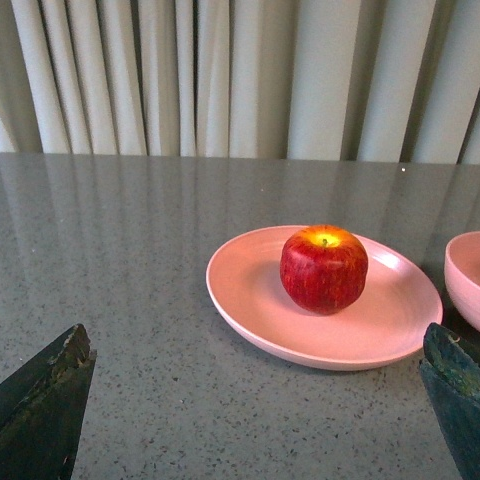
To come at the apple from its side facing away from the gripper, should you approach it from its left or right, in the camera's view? right
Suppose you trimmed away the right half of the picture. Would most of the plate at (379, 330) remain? no
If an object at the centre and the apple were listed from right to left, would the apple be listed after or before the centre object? before
